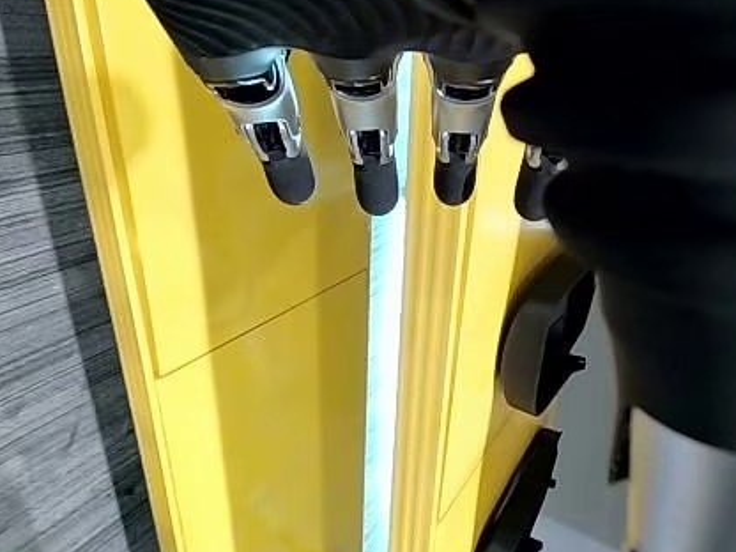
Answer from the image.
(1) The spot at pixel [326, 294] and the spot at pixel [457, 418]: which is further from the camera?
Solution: the spot at pixel [326, 294]
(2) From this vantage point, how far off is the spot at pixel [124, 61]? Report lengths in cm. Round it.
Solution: 47 centimeters
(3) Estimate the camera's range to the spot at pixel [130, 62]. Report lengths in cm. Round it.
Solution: 48 centimeters
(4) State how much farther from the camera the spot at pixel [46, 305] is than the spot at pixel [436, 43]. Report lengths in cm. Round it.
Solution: 56 centimeters
